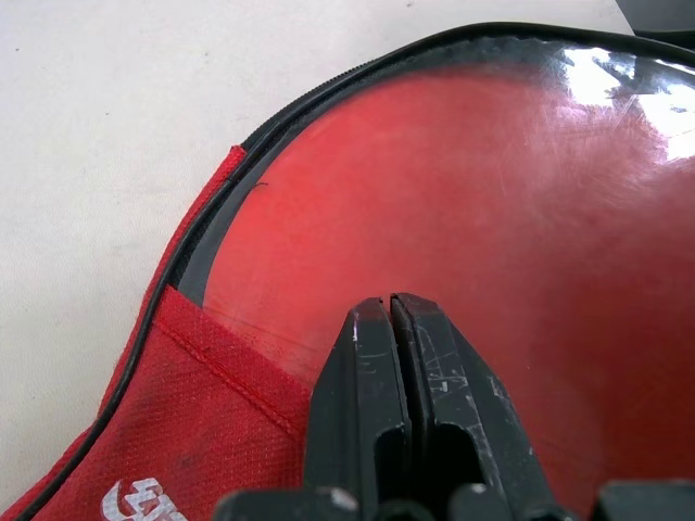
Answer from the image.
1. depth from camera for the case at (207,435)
Its depth is about 3.7 in.
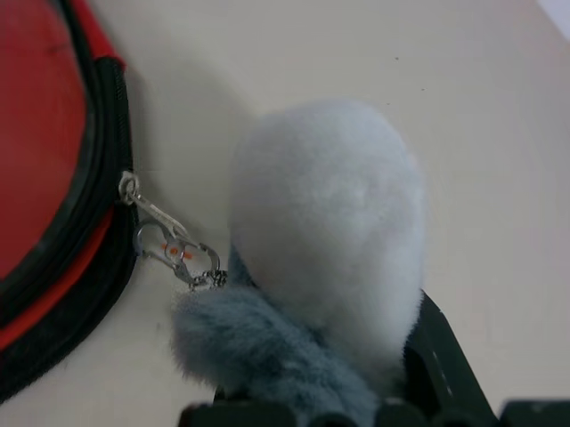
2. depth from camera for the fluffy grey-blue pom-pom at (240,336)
Its depth is about 2.2 in.
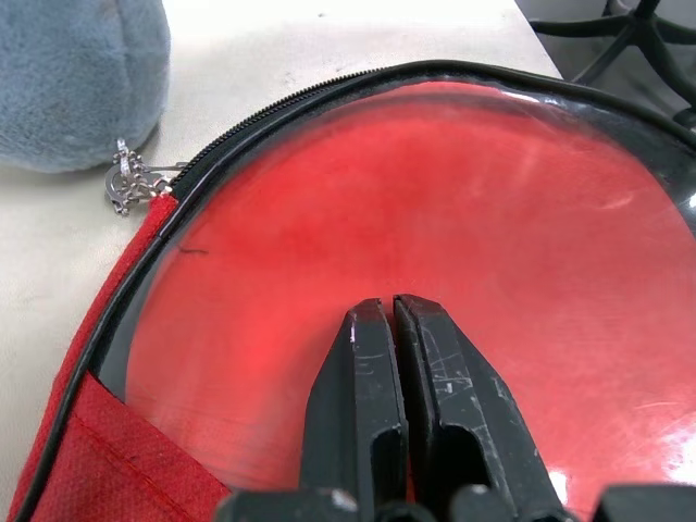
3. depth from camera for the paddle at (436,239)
Its depth is about 4.6 in.
